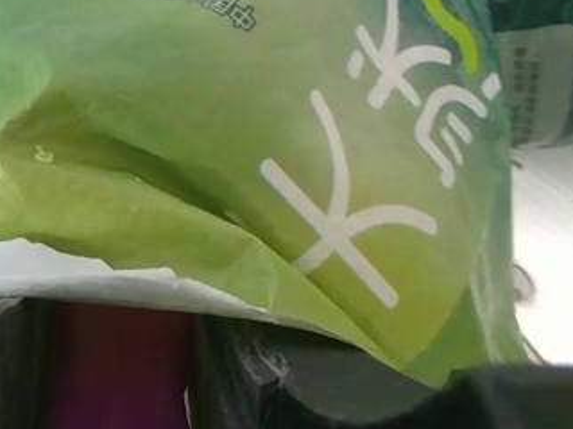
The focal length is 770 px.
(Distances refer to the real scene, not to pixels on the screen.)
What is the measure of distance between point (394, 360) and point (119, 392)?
4.3 centimetres

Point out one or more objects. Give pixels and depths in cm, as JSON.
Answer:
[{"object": "bag", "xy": [188, 54], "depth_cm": 10.8}]

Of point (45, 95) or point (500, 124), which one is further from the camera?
point (500, 124)

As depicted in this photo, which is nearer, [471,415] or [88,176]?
[471,415]

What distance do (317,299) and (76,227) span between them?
32 mm

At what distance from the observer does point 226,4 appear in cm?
11.2

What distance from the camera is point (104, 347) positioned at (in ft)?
0.327

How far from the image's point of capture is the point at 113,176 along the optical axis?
10.2 centimetres

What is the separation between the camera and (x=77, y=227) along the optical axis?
9.6 cm

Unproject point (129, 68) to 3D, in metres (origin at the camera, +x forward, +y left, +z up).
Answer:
(0.104, 0.022, 0.020)

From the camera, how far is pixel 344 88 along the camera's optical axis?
0.388 feet

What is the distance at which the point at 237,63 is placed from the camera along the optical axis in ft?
0.360

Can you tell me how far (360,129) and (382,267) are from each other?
20 millimetres

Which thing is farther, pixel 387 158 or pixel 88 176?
pixel 387 158

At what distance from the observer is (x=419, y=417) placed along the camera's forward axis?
4.3cm

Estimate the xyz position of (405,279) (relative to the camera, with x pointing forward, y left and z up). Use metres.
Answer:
(0.121, -0.017, -0.009)

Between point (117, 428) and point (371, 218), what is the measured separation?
0.155 feet

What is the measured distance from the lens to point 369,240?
0.384 ft
